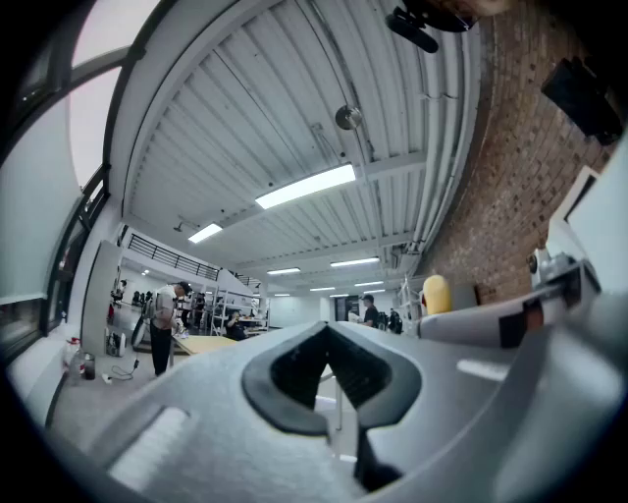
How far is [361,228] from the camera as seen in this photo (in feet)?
8.628

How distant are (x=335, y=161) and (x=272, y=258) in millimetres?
3159

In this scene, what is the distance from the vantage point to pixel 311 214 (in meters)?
2.306

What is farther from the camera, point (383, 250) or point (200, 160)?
point (383, 250)

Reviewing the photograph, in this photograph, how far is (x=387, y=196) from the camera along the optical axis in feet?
6.217

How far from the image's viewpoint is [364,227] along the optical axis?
102.81 inches

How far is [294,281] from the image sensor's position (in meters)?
4.641

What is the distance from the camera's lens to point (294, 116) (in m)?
1.001

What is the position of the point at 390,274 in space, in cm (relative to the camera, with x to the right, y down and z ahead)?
(237.2, 81.6, 451.2)

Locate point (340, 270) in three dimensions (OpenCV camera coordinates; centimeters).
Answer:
(67.3, 63.0, 436.2)

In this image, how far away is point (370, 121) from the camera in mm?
1021

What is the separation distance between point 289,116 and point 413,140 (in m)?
1.202

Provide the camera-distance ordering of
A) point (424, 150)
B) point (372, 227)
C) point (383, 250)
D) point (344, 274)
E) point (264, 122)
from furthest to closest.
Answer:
point (344, 274) → point (383, 250) → point (372, 227) → point (424, 150) → point (264, 122)

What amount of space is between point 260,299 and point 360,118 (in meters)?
4.959

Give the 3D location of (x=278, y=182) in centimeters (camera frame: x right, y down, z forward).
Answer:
(-48.5, -83.3, 169.2)

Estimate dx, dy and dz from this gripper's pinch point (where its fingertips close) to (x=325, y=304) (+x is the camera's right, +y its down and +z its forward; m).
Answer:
(0.284, 2.011, 5.280)

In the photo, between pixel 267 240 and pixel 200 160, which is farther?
pixel 267 240

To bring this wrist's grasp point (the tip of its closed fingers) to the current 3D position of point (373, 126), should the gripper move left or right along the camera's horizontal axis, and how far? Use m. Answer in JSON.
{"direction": "right", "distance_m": 0.499}

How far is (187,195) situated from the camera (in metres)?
1.754

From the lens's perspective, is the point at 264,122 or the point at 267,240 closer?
the point at 264,122

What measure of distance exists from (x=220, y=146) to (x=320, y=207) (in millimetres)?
1495

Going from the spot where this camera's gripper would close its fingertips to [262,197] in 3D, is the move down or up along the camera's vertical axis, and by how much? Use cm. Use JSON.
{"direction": "up", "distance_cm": 61.0}

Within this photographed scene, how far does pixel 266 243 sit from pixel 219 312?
269.7cm

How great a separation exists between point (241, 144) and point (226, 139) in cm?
17.5

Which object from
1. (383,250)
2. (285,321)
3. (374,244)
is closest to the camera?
(374,244)

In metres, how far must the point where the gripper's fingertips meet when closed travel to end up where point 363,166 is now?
1.526

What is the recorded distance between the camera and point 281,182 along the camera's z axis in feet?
5.551
